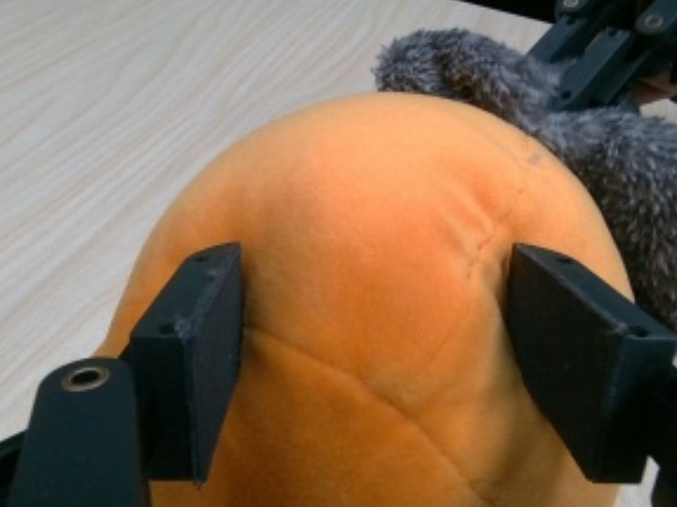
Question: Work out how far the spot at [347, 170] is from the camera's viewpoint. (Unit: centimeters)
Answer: 9.6 centimeters

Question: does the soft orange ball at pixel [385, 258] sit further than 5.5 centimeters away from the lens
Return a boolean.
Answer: true

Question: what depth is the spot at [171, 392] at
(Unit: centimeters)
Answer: 6.6 centimeters

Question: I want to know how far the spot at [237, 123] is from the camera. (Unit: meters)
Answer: 0.275 meters

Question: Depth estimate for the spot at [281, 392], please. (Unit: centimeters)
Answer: 9.0 centimeters

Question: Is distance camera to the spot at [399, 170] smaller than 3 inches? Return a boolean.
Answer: false

